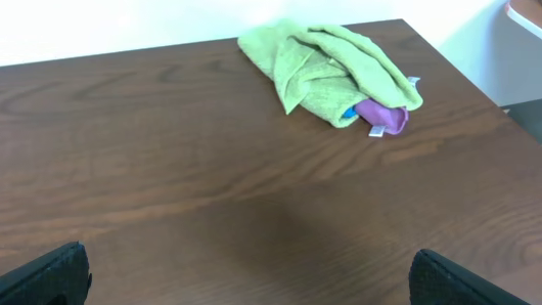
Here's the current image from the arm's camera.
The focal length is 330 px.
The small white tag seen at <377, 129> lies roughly 449mm from the fingertips.
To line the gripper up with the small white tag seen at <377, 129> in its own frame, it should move 193mm right and 103mm down.
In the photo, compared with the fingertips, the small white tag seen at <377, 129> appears higher.
